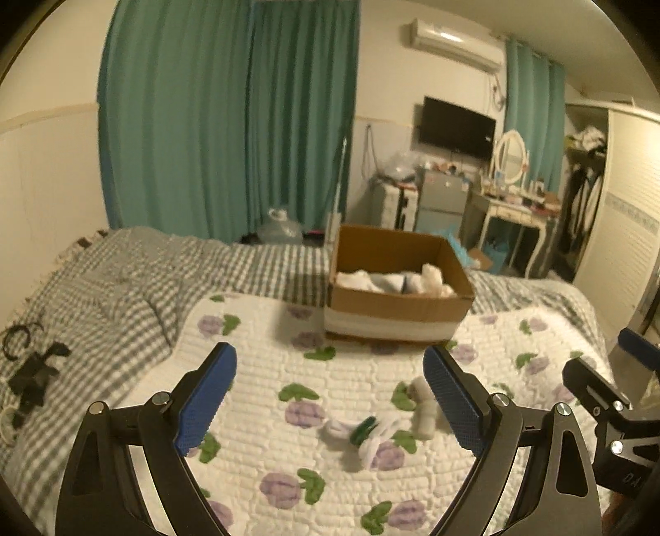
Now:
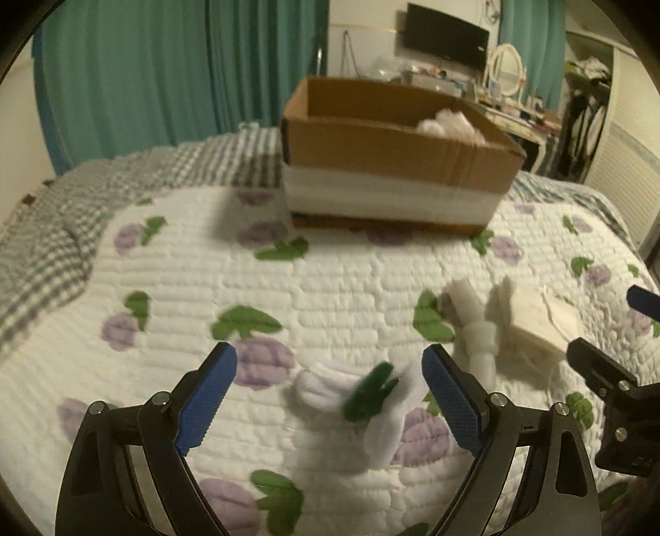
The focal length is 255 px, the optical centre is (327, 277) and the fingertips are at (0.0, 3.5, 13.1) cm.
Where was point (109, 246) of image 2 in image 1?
[192, 327]
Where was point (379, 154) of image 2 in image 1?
[380, 307]
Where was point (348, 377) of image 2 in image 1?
[354, 423]
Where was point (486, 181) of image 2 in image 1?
[446, 316]
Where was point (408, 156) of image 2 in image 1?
[396, 307]
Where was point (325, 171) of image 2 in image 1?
[349, 313]
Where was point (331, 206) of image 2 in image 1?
[350, 331]
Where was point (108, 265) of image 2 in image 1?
[192, 340]
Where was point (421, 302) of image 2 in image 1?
[397, 388]
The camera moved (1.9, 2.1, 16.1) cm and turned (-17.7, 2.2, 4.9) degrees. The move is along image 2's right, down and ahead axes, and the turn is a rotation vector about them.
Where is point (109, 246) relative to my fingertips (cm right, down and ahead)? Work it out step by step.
In image 1: (192, 327)
Lens distortion: too large to triangulate
Depth ≈ 20.9 cm
Right of the camera ≈ -24.7 cm
Down from the camera ≈ -3.5 cm
From the fingertips = (right, down, depth) − fingertips = (-24.7, -3.5, 20.9) − (0.0, 3.5, 13.1) = (-24.7, -7.0, 7.8) cm
Is that point where the fingertips would close? no
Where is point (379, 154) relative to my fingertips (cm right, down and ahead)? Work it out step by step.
In image 1: (380, 307)
Lens distortion: too large to triangulate
Depth ≈ 16.8 cm
Right of the camera ≈ 3.8 cm
Down from the camera ≈ -9.0 cm
From the fingertips = (right, down, depth) − fingertips = (3.8, -9.0, 16.8) − (0.0, 3.5, 13.1) = (3.8, -12.5, 3.7) cm
Is that point where the fingertips would close? no
